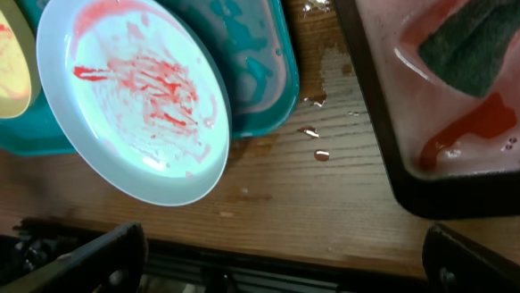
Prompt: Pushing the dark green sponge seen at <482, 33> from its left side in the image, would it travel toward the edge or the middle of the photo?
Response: The edge

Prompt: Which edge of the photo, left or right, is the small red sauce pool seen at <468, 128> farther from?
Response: Left

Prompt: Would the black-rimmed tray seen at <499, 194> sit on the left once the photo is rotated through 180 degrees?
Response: Yes

